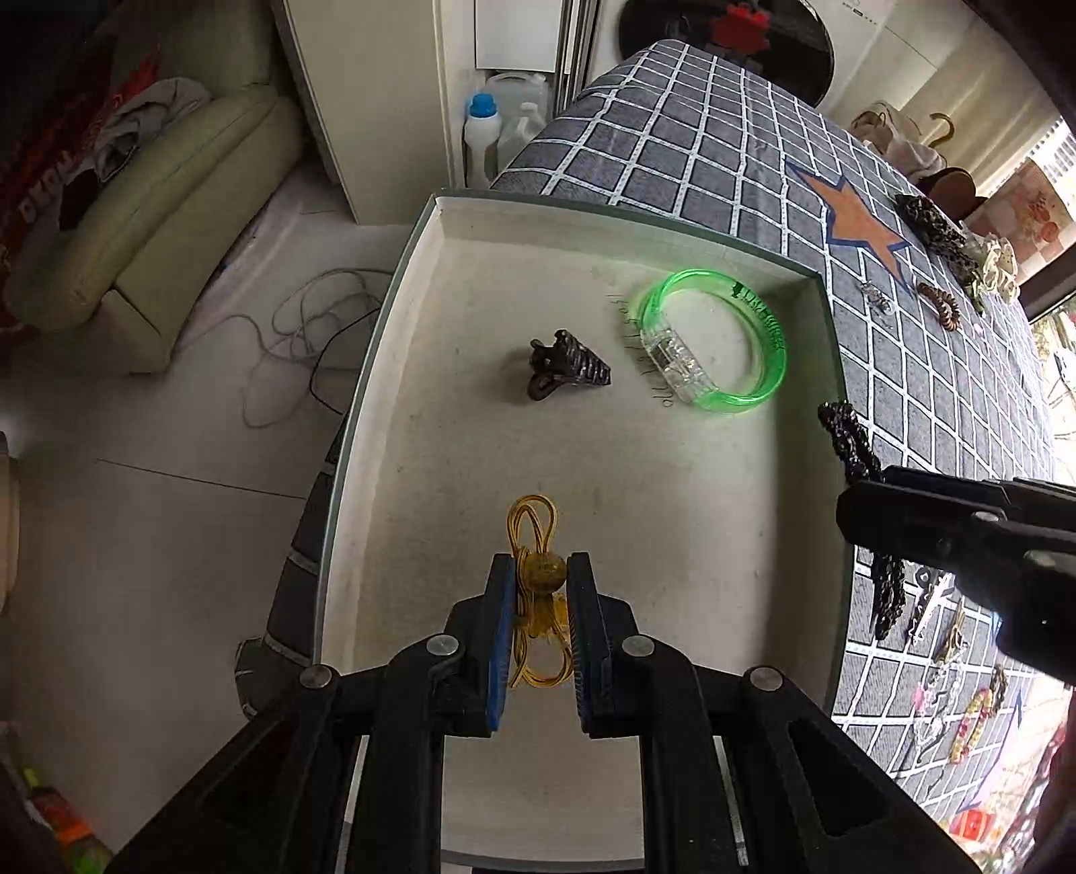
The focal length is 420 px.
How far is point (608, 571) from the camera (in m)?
0.167
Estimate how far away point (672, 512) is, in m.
0.174
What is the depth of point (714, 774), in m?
0.045
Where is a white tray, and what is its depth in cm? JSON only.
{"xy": [700, 517], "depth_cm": 17.5}
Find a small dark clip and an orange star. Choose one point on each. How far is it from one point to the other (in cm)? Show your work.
Small dark clip: pixel (565, 362), depth ≈ 16.4 cm
Orange star: pixel (853, 226), depth ≈ 24.8 cm
Difference across the image ≈ 31.7 cm
Depth difference = 24.8 - 16.4 = 8.4 cm
Total distance = √(difference across the image² + depth difference²) = √(31.7² + 8.4²) = 32.8 cm
